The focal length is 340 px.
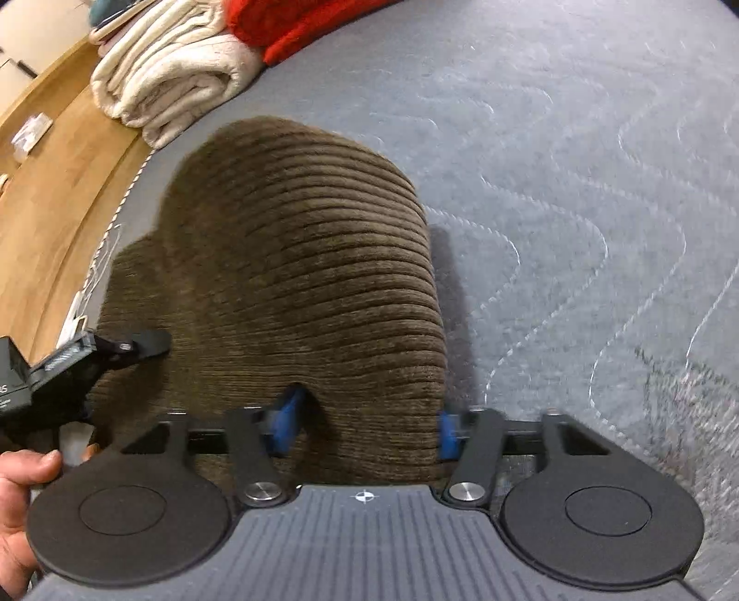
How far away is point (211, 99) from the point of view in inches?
28.88

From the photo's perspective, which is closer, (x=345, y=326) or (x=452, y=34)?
(x=345, y=326)

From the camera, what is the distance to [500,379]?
0.184m

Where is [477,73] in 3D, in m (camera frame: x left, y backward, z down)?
(-0.116, -0.301, -0.260)

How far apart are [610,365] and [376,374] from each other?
131 millimetres

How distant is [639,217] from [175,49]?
3.406 feet

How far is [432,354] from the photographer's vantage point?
122 mm

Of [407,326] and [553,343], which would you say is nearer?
[407,326]

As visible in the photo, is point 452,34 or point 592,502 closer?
point 592,502

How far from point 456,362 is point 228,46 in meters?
0.889

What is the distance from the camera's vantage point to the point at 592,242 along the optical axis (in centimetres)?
18.2

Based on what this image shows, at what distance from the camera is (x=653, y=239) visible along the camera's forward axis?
0.523ft

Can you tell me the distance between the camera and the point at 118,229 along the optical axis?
83.4cm

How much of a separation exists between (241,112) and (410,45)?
40.9cm

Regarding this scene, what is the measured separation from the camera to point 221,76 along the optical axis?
67.7cm

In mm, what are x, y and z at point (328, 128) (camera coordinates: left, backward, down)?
(55, -391, -230)

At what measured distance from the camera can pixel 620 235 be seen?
17.3 cm

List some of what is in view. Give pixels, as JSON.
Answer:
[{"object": "pants", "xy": [296, 259]}]
